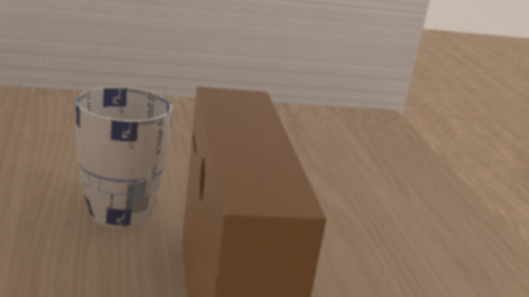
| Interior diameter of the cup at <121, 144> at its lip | 3.2 inches |
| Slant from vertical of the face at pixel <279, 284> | 0 deg |
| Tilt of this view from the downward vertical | 67 deg |
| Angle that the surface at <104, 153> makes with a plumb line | 4 deg |
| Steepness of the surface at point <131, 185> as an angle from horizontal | 82 deg |
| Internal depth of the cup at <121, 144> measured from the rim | 4.2 inches |
